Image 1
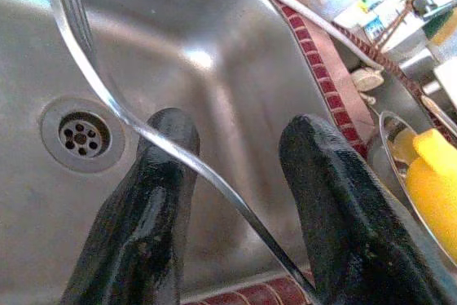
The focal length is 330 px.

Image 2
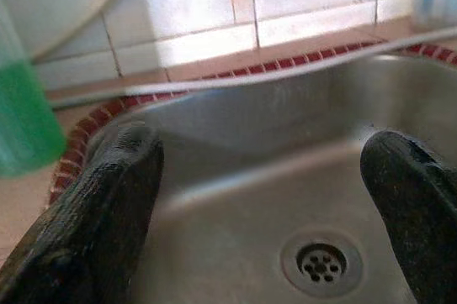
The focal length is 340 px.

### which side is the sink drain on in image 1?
left

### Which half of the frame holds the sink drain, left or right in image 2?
right

